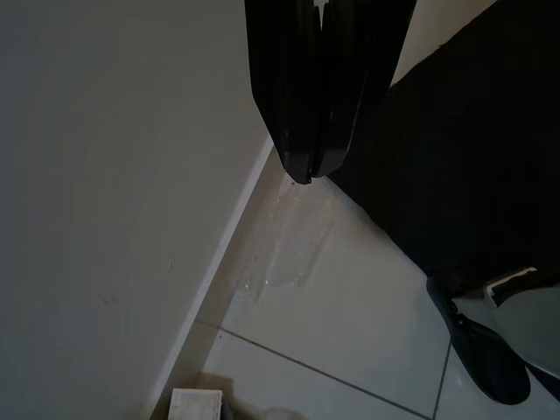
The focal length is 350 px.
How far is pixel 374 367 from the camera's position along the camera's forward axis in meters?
0.553

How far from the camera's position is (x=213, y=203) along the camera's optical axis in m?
0.537

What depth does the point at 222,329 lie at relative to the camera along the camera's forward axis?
633mm

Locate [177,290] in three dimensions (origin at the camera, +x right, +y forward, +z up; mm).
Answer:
(-155, 507, -111)

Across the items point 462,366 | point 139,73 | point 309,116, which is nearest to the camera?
point 309,116

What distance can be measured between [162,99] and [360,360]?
19.25 inches

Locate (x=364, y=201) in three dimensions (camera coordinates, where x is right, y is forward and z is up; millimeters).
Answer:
(159, 655, 27)

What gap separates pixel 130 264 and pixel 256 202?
0.285 metres

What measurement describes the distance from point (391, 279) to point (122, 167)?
1.513ft

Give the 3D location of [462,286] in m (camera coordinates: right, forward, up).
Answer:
(0.282, 0.529, -0.111)

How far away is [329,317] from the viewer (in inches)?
23.56

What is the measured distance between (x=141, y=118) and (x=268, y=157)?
0.303 metres

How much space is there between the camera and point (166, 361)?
526 mm

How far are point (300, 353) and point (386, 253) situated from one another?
0.760 ft

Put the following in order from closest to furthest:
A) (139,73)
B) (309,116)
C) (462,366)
1. (309,116)
2. (139,73)
3. (462,366)

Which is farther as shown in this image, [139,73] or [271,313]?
[271,313]

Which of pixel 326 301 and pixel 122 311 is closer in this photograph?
pixel 122 311

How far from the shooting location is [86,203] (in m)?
0.328

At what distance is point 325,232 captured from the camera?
65.9 cm

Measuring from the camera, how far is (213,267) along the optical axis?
0.575 metres

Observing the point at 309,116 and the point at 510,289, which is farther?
the point at 510,289

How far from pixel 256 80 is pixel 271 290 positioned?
1.938ft

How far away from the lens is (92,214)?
33.7 centimetres
